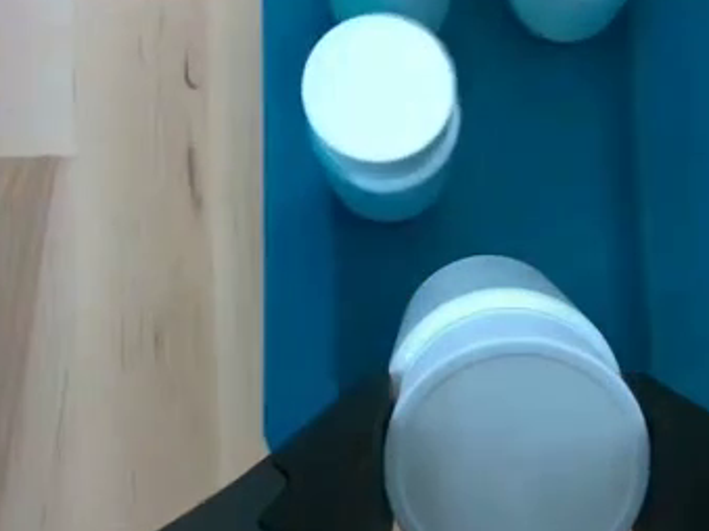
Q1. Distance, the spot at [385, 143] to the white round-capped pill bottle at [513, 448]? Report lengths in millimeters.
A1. Straight line: 89 mm.

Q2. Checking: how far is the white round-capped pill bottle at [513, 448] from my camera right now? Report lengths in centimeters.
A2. I'd say 8.6 cm.

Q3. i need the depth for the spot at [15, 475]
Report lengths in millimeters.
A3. The depth is 227 mm.

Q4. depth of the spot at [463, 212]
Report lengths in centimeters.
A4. 22.7 cm from the camera.

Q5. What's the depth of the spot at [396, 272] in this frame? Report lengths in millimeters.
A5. I'd say 226 mm.

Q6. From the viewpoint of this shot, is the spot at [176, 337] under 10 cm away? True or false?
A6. False.

